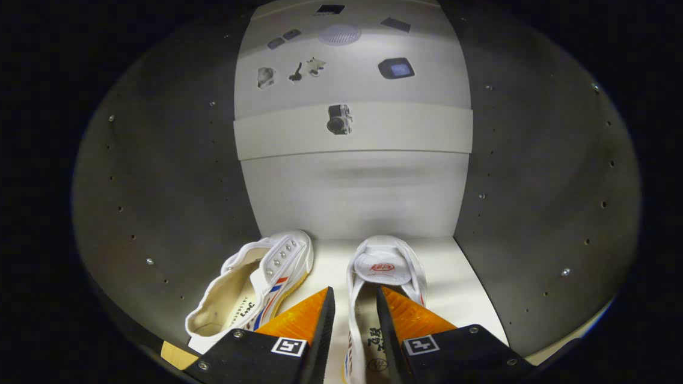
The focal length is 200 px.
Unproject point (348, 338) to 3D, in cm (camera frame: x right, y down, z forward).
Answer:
(0.4, 16.0, 13.9)

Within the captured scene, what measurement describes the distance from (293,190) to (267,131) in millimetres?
109

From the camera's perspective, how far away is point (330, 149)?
26.1 cm

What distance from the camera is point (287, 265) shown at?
0.610 feet

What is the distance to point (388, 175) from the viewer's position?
0.263m

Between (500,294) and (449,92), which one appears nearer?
(500,294)

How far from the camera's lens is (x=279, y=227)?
12.63 inches

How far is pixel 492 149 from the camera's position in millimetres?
172

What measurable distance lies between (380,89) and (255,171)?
224 mm

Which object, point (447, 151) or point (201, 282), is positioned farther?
point (447, 151)

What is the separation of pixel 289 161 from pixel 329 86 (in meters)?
0.133

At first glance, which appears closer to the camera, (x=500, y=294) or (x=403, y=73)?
(x=500, y=294)

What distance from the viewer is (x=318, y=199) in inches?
11.43

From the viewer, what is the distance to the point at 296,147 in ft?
0.866

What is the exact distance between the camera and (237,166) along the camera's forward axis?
0.274 m

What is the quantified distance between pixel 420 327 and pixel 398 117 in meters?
0.253

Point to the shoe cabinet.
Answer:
(162, 183)

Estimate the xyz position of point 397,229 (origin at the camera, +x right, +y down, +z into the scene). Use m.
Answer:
(0.088, 0.066, 0.295)
